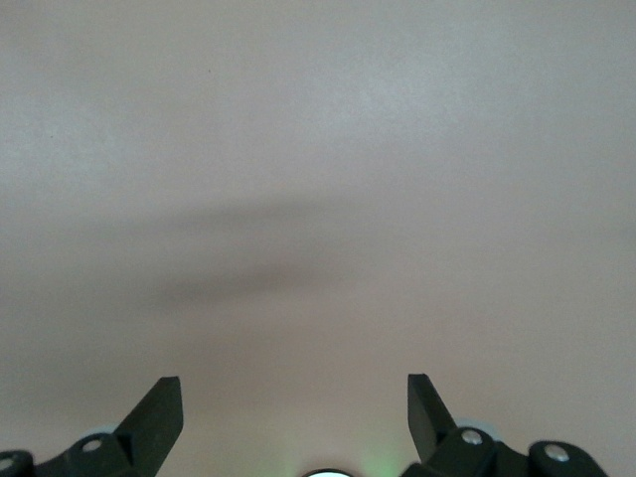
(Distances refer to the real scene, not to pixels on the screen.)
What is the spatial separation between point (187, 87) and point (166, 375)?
0.451m

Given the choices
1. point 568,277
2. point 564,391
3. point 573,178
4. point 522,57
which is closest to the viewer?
point 522,57

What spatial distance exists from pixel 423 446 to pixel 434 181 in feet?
1.542

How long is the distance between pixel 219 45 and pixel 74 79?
0.209 metres

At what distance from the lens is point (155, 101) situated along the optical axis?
533mm

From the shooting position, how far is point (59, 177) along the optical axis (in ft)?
1.841

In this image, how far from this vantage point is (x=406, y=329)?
23.94 inches

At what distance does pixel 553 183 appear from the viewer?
0.548m

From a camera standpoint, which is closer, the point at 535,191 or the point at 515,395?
the point at 535,191

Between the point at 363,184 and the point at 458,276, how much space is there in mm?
204

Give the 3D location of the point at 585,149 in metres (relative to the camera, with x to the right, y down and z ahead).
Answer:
(0.373, -0.127, 0.535)

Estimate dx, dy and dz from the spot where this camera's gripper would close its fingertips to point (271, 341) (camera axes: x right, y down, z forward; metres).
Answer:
(-0.067, 0.103, 0.453)

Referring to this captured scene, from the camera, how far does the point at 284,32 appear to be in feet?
1.669

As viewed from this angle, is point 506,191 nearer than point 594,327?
Yes

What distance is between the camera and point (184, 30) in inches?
20.09

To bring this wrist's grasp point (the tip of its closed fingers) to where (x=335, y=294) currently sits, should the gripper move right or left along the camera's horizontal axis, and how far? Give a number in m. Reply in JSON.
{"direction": "right", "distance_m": 0.034}

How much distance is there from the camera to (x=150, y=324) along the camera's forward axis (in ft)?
2.010

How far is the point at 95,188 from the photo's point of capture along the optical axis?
1.851 ft

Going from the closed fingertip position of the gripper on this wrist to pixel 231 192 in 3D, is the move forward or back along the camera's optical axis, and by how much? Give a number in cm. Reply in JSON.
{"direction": "forward", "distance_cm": 39.8}

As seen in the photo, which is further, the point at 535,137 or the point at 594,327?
the point at 594,327

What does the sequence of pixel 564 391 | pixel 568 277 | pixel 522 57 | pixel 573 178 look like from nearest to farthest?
pixel 522 57, pixel 573 178, pixel 568 277, pixel 564 391

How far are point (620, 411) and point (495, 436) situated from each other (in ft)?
0.680

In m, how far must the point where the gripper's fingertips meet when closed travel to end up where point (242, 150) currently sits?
0.438

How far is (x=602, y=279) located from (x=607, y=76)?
0.293 meters

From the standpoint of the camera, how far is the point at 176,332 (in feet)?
2.018

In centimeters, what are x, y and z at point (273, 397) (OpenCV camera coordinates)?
(-7.8, 26.4, 64.0)

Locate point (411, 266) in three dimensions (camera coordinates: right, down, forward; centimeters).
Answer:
(13.9, 4.1, 58.4)
